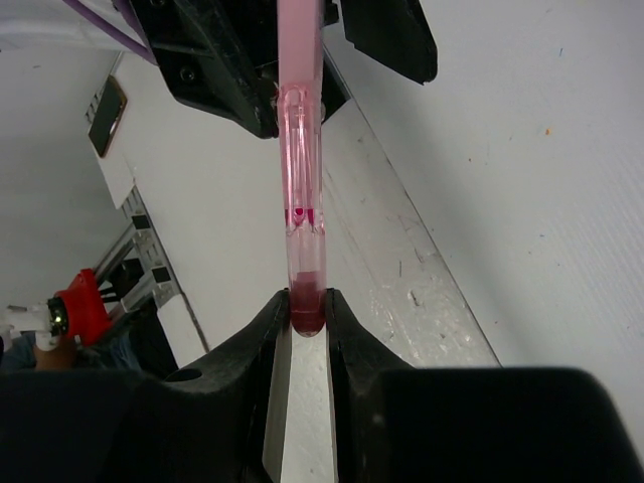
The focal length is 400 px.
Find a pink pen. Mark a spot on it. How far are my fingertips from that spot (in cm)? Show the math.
Where the fingertips would meet: at (310, 295), depth ≈ 14.9 cm
Pink pen: at (300, 88), depth ≈ 12.5 cm
Ahead = object depth − fingertip depth = 12.5 − 14.9 = -2.4 cm
Right of the fingertips ≈ -0.2 cm
Down from the fingertips ≈ -6.8 cm
Straight-line distance = √(ahead² + right² + down²) = √((-2.4)² + (-0.2)² + (-6.8)²) = 7.2 cm
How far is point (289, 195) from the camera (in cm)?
12.9
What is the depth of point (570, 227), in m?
0.341
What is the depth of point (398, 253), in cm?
44.7
